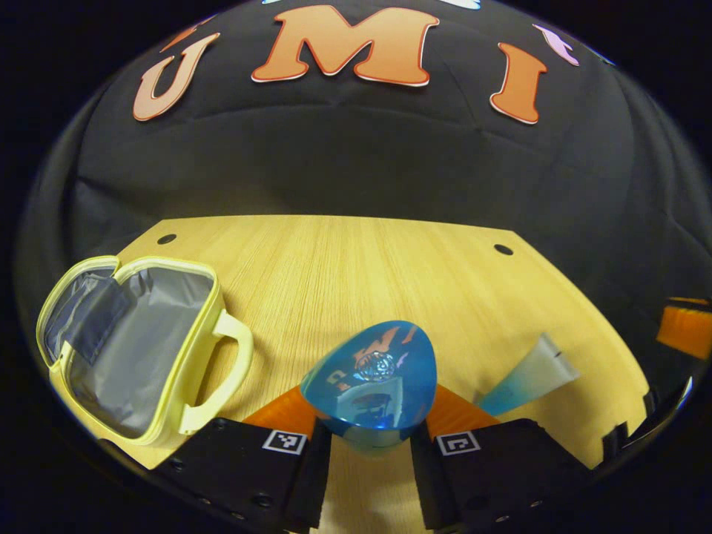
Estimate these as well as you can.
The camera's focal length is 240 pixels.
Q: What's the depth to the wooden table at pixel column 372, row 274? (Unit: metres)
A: Close to 0.407 metres.
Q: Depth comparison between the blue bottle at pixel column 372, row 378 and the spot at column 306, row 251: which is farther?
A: The spot at column 306, row 251.
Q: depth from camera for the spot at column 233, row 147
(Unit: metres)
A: It's 0.437 metres away.
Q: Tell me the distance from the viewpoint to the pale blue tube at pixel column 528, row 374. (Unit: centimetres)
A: Depth: 13.9 centimetres.
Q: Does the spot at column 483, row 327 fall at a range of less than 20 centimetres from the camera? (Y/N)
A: N
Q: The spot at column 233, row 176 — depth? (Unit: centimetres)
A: 49.6 centimetres.
